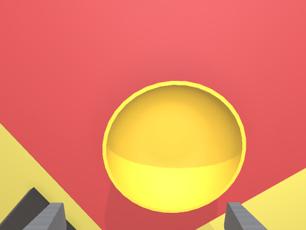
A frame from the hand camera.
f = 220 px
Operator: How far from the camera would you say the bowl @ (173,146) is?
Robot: about 8.5 inches
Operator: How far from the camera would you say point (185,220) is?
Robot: about 9.6 inches
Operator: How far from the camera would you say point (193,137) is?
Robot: about 8.4 inches
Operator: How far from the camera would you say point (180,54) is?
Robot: about 7.7 inches
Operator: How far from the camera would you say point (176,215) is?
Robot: about 9.5 inches
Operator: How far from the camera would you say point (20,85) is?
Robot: about 7.9 inches
